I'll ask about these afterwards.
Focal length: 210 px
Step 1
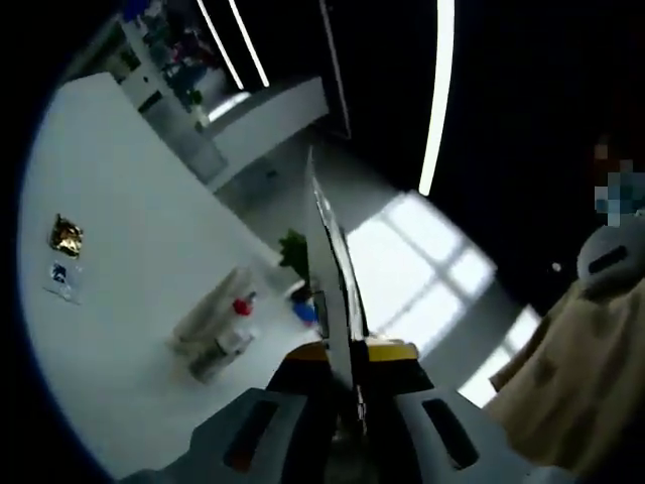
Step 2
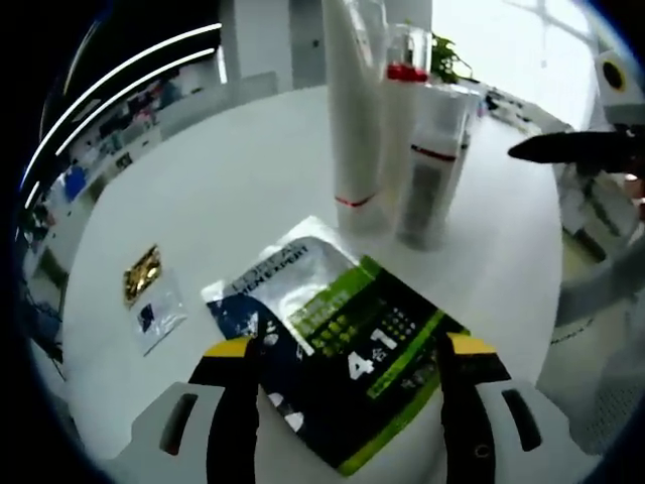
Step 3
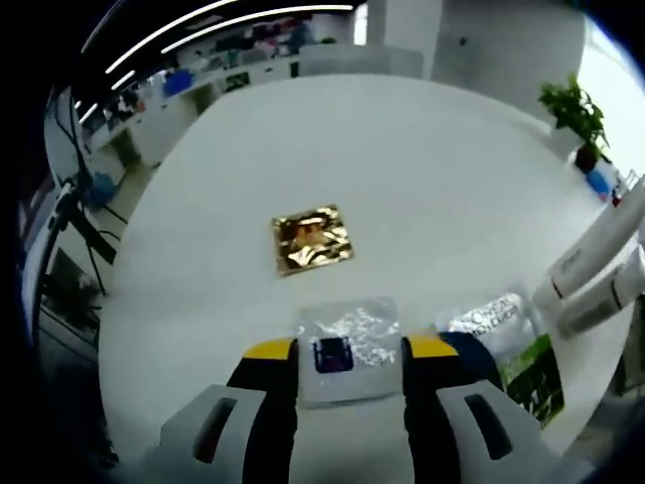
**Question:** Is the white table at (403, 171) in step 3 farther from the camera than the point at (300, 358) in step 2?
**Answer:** yes

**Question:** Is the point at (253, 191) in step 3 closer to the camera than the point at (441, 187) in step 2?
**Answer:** no

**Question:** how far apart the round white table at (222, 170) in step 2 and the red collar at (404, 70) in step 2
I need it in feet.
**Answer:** 1 foot

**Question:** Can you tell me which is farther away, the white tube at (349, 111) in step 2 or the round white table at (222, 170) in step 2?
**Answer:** the round white table

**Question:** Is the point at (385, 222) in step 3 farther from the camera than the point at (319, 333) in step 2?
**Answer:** yes

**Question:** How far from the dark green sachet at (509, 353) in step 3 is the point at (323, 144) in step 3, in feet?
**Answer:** 1 foot

